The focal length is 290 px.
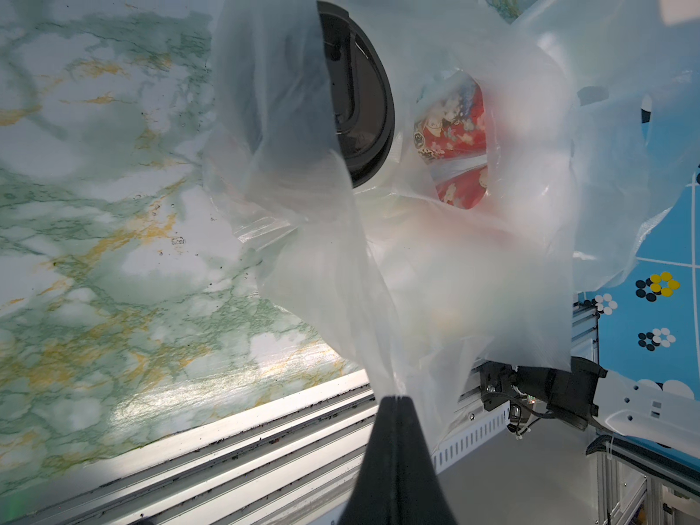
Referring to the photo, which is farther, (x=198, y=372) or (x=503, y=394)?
(x=503, y=394)

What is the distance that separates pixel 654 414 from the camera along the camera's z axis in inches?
11.90

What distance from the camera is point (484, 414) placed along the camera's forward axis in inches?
18.63

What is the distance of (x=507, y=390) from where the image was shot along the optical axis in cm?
46.8

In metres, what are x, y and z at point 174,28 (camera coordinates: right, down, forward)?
(-0.151, -0.191, 0.269)

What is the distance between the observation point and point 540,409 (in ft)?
1.58

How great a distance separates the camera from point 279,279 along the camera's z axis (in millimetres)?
313

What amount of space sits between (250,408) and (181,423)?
0.06m

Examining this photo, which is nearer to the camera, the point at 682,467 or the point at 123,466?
the point at 123,466

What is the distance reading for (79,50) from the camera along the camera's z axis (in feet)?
0.81

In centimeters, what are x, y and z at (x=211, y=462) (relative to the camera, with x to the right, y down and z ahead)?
(-12.6, 17.4, 30.5)

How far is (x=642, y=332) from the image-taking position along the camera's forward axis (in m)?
0.57

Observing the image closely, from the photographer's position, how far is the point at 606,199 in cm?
16.4

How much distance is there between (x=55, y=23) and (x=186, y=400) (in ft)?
0.96

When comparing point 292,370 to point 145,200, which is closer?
point 145,200

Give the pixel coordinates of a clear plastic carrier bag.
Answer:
(456,281)

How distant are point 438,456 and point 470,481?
91mm

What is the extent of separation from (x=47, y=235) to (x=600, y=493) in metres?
1.09
